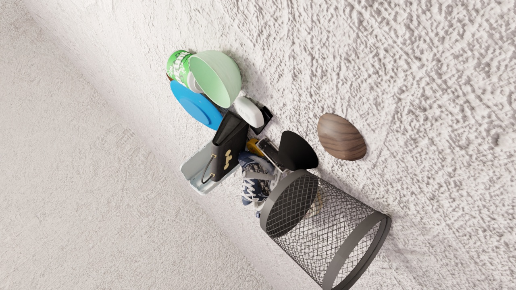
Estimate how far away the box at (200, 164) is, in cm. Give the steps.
Edge pixels: (201, 194), (239, 164)
True span across the line of sight ≈ 16.7 cm
Apparent span = √((239 − 201)² + (194 − 164)²) = 48 px
Focal length ≈ 370 px
Distance = focal length × true span ÷ apparent span = 370 × 16.7 ÷ 48 = 128.7 cm
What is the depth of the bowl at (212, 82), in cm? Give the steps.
Edge pixels: (192, 54), (233, 103)
True span across the line of sight ≈ 15.4 cm
Apparent span = √((233 − 192)² + (103 − 54)²) = 64 px
Distance = focal length × true span ÷ apparent span = 370 × 15.4 ÷ 64 = 89.0 cm
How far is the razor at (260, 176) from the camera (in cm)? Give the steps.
Edge pixels: (243, 171), (277, 184)
True span across the line of sight ≈ 10.5 cm
Apparent span = √((277 − 243)² + (184 − 171)²) = 36 px
Distance = focal length × true span ÷ apparent span = 370 × 10.5 ÷ 36 = 107.9 cm
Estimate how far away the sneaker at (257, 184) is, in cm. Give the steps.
Edge pixels: (252, 153), (258, 217)
True span across the line of sight ≈ 20.3 cm
Apparent span = √((258 − 252)² + (217 − 153)²) = 64 px
Distance = focal length × true span ÷ apparent span = 370 × 20.3 ÷ 64 = 117.4 cm
